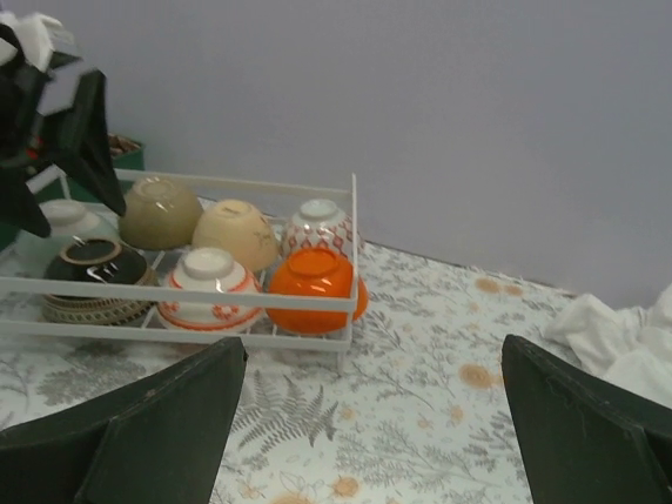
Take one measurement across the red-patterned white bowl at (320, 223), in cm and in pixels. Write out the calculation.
Real size ≈ 8.6 cm
Edge pixels: (285, 227), (352, 229)
Size in pixels = √((352 − 285)² + (229 − 227)²) = 67 px
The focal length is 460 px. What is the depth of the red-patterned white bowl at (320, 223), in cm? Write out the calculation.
Depth = focal length × real size ÷ size in pixels = 460 × 8.6 ÷ 67 = 59.0 cm
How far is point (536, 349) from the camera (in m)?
0.126
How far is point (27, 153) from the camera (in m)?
0.348
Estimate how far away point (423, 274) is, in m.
0.708
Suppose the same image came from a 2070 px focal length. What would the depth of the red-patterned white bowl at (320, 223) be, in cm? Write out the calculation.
Depth = focal length × real size ÷ size in pixels = 2070 × 8.6 ÷ 67 = 265.7 cm
